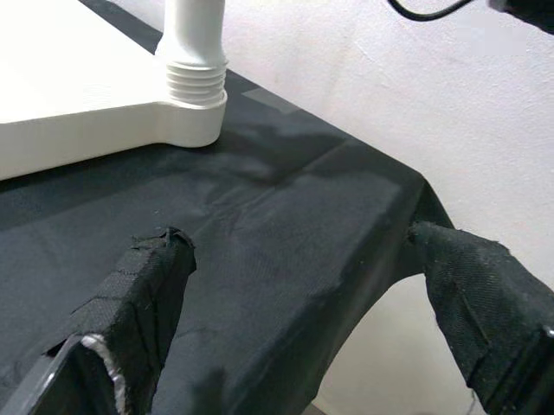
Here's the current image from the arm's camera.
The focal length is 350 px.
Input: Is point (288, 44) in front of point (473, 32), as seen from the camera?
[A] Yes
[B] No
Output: [B]
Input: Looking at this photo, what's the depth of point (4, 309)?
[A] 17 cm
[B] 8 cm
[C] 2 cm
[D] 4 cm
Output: [A]
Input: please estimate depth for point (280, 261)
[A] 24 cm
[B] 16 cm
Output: [A]
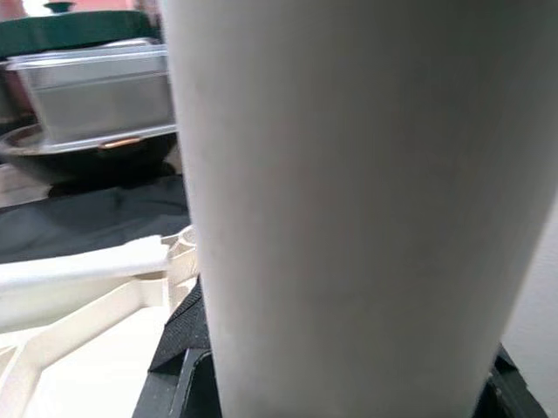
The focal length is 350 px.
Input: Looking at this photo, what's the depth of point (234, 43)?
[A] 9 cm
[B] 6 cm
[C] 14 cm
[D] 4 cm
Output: [D]
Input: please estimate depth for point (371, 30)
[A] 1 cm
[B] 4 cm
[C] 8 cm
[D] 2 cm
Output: [B]
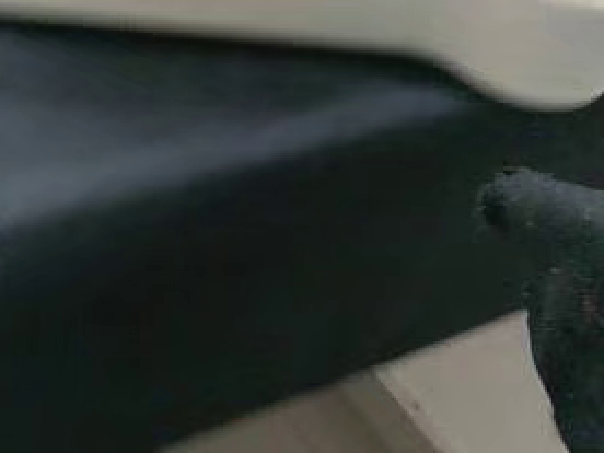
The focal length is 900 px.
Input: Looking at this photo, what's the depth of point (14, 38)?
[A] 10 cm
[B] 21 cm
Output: [B]
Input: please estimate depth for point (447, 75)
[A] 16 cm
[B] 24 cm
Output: [B]
